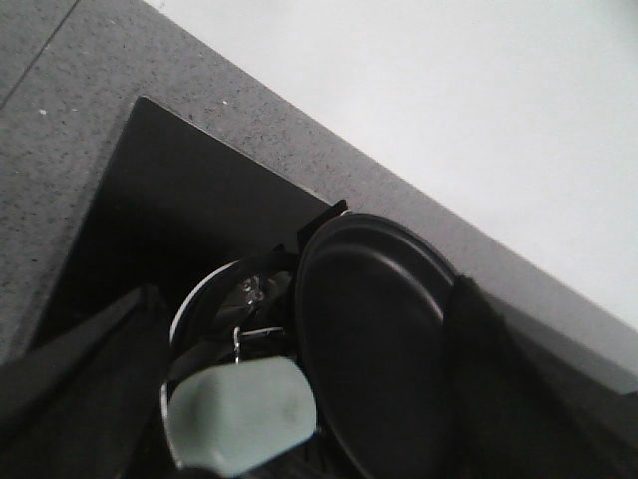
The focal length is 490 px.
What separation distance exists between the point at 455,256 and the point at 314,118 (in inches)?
8.34

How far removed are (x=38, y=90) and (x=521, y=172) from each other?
45.0 centimetres

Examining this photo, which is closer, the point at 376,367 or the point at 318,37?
the point at 376,367

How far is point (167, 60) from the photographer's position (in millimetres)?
387

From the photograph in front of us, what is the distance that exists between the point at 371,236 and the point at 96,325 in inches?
9.25

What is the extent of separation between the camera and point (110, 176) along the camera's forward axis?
29.8 centimetres

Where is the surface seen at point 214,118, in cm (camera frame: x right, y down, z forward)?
(-8.3, -7.9, 38.9)

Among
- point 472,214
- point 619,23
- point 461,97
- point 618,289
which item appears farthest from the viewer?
point 618,289

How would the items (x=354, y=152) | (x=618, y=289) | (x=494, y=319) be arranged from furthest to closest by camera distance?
1. (x=618, y=289)
2. (x=354, y=152)
3. (x=494, y=319)

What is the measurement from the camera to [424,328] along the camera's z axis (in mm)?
316

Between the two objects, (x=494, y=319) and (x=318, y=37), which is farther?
(x=318, y=37)

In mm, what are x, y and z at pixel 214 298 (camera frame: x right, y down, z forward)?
(-60, 47, 280)

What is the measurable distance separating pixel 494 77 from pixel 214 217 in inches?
10.95

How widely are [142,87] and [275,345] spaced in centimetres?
22.4

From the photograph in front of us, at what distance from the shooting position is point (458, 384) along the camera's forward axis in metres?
0.098

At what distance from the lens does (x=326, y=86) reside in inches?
17.83

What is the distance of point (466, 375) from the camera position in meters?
0.096

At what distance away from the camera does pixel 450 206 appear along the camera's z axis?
575mm

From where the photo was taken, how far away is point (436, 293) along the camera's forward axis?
324 mm

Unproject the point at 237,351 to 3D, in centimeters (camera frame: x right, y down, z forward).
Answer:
(-3.6, 5.8, 21.3)

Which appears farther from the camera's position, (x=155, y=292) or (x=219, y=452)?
(x=219, y=452)

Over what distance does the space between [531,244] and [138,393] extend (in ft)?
2.026

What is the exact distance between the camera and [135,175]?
31.0 cm
